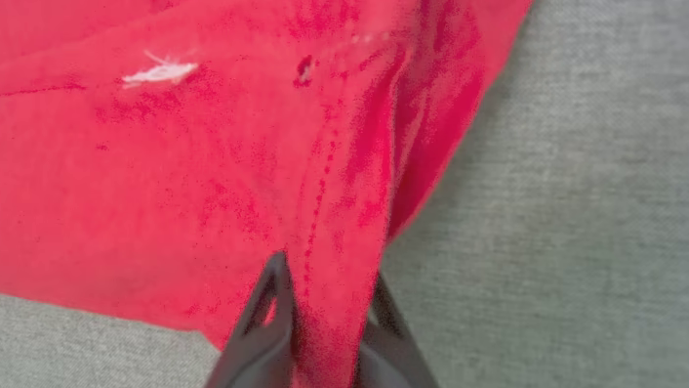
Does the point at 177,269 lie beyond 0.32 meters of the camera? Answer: no
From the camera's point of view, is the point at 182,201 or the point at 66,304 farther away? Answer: The point at 66,304 is farther.
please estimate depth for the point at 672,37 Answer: Looks like 0.116 meters.
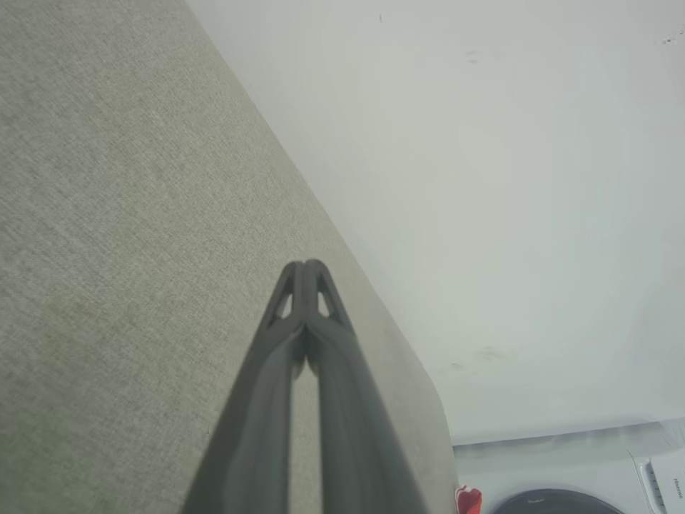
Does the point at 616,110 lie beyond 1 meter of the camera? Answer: no
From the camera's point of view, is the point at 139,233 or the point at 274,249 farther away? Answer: The point at 274,249 is farther.
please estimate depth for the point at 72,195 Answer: Looks like 0.154 meters.
